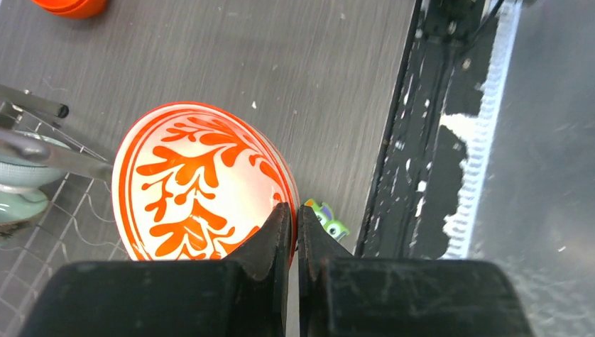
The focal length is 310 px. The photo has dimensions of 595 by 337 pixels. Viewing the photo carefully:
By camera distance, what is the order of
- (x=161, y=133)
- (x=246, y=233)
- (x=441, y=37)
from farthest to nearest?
(x=441, y=37) > (x=246, y=233) > (x=161, y=133)

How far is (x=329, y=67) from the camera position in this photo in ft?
1.461

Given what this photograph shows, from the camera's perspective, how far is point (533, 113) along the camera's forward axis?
395 mm

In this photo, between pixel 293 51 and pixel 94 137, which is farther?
pixel 94 137

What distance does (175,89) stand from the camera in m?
0.478

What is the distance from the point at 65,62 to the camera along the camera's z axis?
513 millimetres

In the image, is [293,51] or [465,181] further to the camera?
[293,51]

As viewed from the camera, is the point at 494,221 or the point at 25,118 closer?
the point at 494,221

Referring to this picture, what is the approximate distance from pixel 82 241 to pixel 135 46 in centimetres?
32.2

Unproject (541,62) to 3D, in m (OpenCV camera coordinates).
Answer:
(0.322, -0.141, 0.402)

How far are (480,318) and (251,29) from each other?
0.503 metres

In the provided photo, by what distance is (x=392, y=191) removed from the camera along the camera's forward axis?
0.412m

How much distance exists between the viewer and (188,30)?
0.485 metres

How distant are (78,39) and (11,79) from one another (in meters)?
0.140

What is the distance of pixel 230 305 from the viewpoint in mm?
34

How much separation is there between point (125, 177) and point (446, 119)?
0.387 m

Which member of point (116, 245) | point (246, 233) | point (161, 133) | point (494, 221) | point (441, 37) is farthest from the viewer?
point (116, 245)

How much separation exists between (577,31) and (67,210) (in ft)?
2.556

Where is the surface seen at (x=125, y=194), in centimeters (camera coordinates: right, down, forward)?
(-10.2, 1.6, 18.0)

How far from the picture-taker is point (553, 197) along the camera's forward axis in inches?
14.98

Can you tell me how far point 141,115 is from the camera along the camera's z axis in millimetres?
481

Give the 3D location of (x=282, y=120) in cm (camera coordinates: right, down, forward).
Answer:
(-2.1, -6.9, 44.7)

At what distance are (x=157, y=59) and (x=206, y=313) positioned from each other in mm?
539
